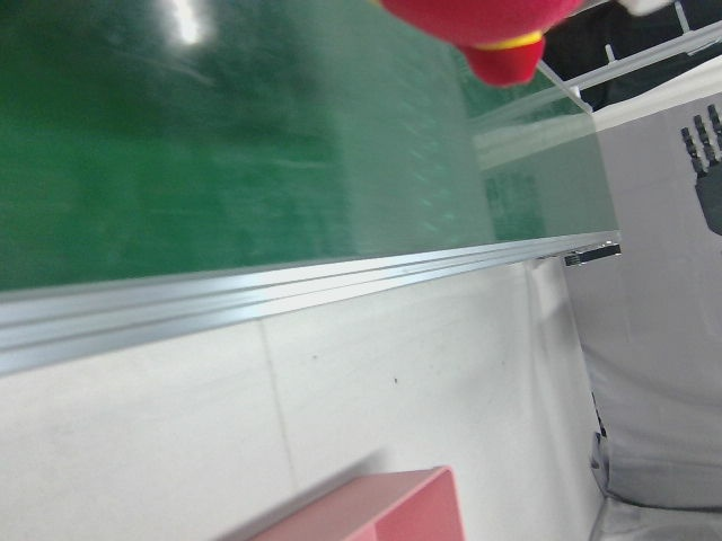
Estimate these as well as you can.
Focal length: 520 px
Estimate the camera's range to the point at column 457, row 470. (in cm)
I'd say 73.1 cm.
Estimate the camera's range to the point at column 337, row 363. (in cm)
I'd say 55.9 cm.
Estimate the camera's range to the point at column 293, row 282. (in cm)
I'd say 21.9 cm.
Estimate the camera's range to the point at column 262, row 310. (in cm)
I'd say 20.0 cm.
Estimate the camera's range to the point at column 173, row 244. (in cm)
I'd say 17.2 cm.
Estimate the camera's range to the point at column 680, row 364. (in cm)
I'd say 132.2 cm.
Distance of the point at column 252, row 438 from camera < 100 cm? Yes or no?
yes
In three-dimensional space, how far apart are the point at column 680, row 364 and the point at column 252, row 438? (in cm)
Best guess: 126.4 cm.
